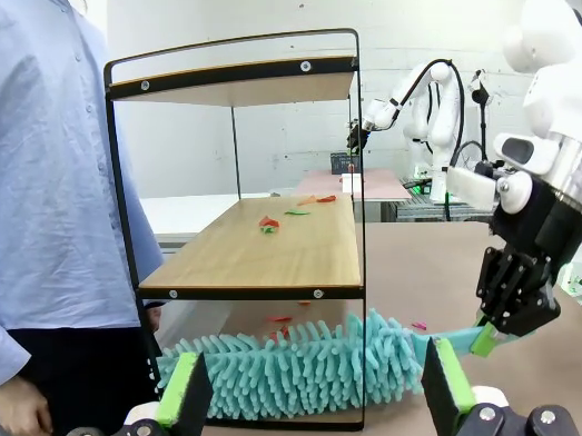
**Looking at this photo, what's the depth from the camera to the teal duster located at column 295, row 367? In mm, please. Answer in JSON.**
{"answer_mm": 337}

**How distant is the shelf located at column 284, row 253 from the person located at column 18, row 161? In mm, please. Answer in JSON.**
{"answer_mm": 331}

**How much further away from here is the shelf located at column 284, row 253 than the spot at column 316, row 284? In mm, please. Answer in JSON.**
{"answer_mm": 81}

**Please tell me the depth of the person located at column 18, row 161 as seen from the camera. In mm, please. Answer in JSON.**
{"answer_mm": 397}

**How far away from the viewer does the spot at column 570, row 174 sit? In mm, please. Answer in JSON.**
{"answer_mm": 274}

